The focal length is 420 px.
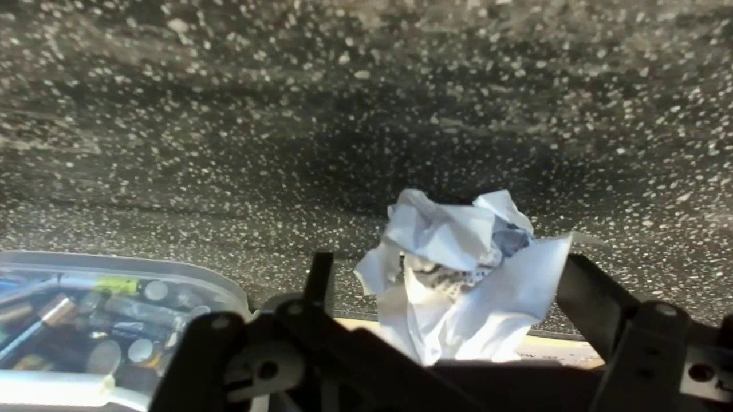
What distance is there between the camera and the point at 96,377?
0.194m

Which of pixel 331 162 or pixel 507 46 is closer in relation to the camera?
pixel 507 46

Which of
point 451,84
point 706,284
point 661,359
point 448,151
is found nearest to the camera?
point 661,359

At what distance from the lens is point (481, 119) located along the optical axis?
125 mm

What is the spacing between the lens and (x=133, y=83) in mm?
122

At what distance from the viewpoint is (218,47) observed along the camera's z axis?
109 millimetres

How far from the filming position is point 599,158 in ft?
0.446

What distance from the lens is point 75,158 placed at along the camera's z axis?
0.519ft

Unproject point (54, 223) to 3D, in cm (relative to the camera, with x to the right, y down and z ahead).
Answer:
(-15.7, 0.8, 21.1)

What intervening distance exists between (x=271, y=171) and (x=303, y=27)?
65mm

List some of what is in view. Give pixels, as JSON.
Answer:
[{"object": "crumpled paper", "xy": [461, 292]}]

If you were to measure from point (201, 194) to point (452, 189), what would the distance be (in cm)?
10.2

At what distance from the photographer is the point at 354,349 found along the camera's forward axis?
0.305 feet

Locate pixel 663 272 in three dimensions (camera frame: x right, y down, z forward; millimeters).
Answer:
(144, 31, 205)

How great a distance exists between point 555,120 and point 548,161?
0.067 ft

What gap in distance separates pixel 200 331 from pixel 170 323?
145mm

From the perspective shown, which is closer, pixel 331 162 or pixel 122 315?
pixel 331 162

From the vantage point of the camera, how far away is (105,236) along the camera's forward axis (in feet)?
0.721
